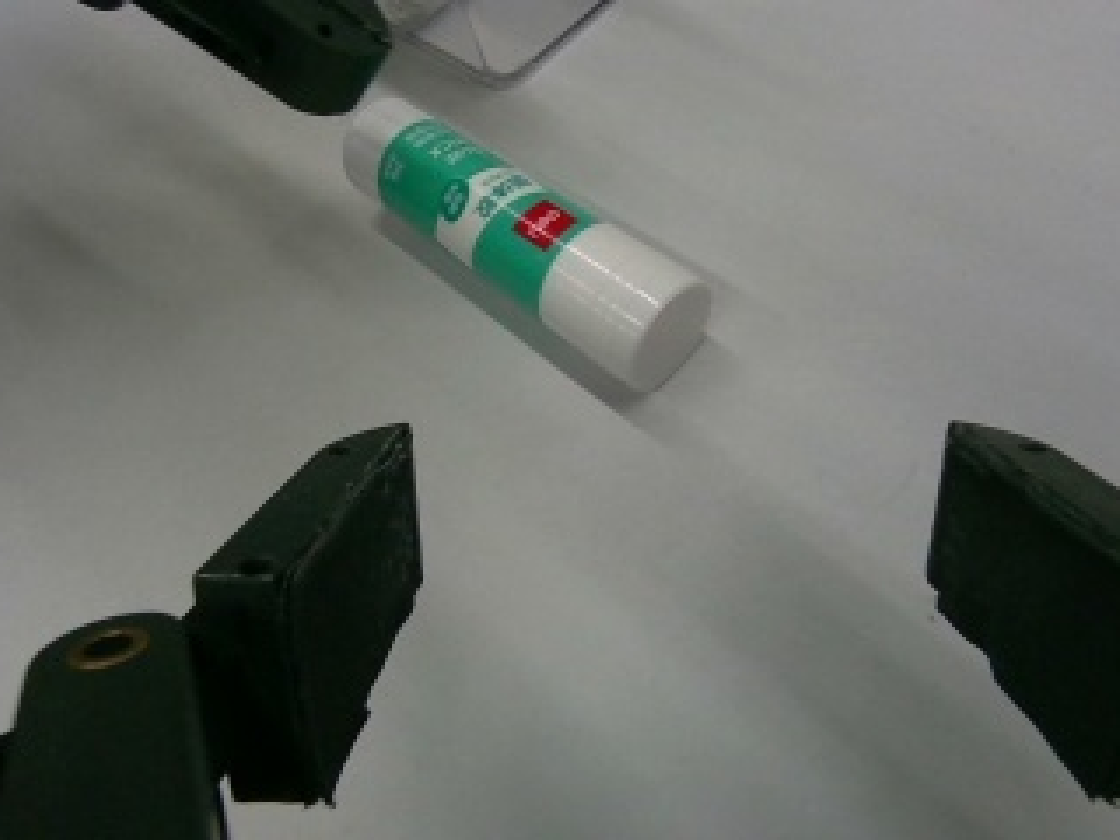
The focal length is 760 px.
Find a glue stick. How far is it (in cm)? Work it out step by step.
Position in the image: (610, 292)
Endpoints: (492, 281), (552, 191)
Apparent size = sqrt((552 - 492)^2 + (281 - 191)^2) = 108 px
Physical size: about 2.3 cm
Depth = focal length * physical size / apparent size = 760 * 2.3 / 108 = 16.2 cm
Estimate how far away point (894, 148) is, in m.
0.183
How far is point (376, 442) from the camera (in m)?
0.094
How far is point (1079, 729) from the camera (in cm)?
7.4
